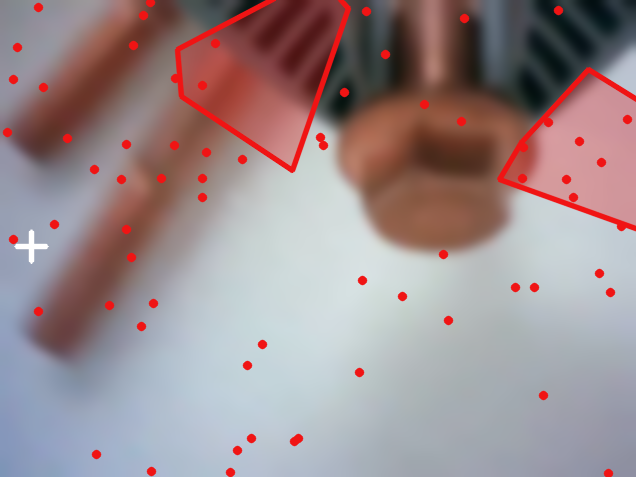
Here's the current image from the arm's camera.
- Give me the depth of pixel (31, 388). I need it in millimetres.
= 174
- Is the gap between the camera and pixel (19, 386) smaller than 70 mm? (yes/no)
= no
